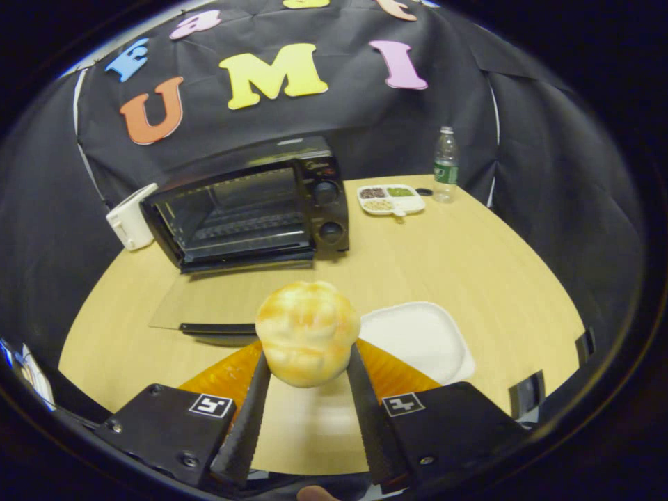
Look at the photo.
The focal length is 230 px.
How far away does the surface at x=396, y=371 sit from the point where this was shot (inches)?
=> I'd estimate 3.8 in.
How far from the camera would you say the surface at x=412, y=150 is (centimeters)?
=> Close to 75.1 cm.
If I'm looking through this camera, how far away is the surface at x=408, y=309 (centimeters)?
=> The camera is 29.6 cm from the surface at x=408, y=309.
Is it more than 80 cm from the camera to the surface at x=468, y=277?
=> No
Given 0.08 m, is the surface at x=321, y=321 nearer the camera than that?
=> No
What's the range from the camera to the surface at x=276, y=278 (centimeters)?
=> It's roughly 37.0 cm from the lens.
